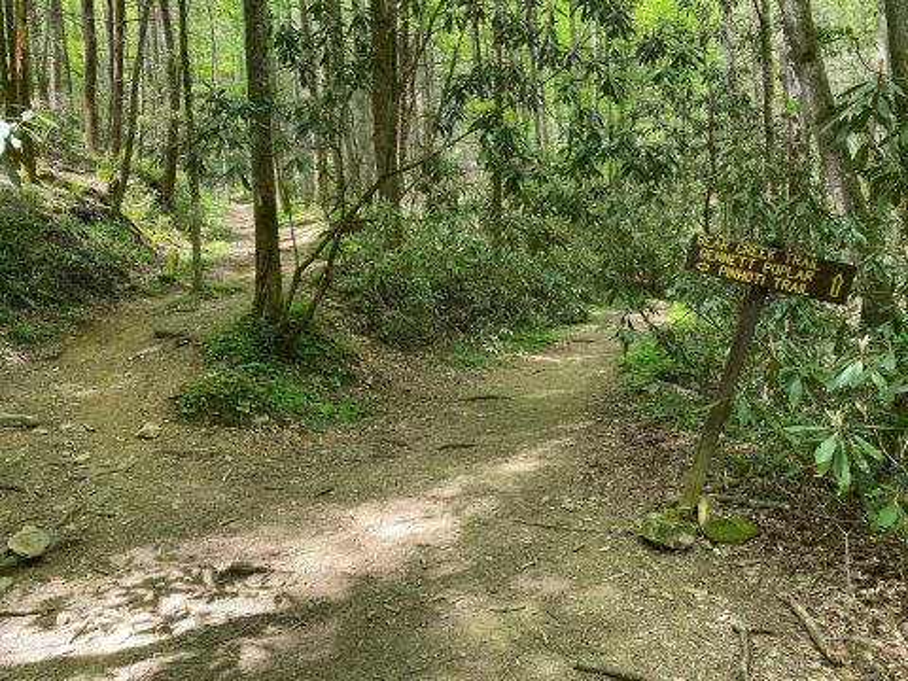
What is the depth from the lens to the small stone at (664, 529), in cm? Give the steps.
Opposite edges: (639, 529), (697, 529)
Physical span parallel to the image plane ≈ 39.3 cm
Span in the image = 697 - 639 = 58 px
Focal length ≈ 720 px
Depth = focal length × physical span / span in the image = 720 × 39.3 / 58 = 487.9 cm
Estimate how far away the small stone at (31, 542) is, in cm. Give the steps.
Opposite edges: (6, 542), (51, 542)
Physical span parallel to the image plane ≈ 28.5 cm
Span in the image = 51 - 6 = 45 px
Depth = focal length × physical span / span in the image = 720 × 28.5 / 45 = 456.0 cm
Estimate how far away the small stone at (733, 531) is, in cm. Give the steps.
Opposite edges: (701, 528), (759, 531)
Physical span parallel to the image plane ≈ 39.0 cm
Span in the image = √((759 - 701)² + (531 - 528)²) = 58 px
Depth = focal length × physical span / span in the image = 720 × 39.0 / 58 = 484.1 cm
